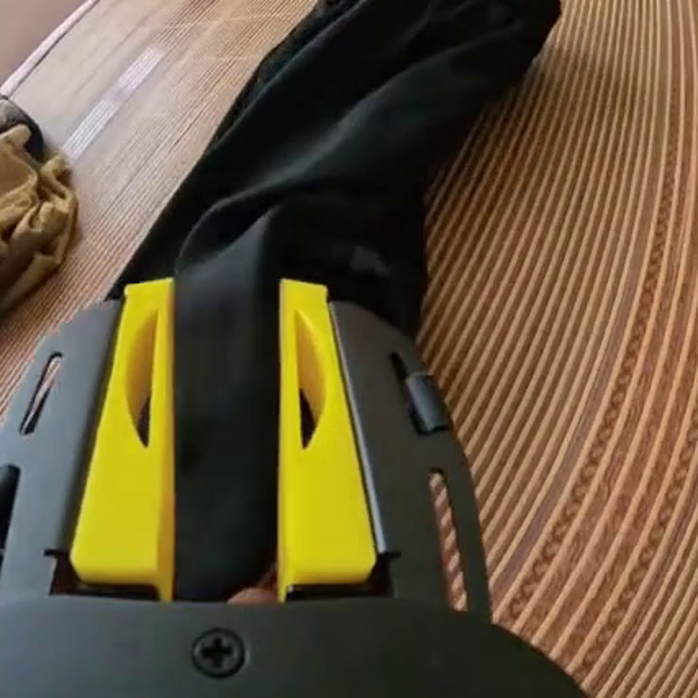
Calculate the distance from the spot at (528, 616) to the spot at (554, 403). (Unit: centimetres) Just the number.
10.7
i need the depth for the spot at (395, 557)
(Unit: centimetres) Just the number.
7.0
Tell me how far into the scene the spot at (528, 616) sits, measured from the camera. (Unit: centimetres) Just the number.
20.4
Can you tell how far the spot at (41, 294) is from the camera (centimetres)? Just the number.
37.4
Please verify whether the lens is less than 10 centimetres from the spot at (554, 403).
nope
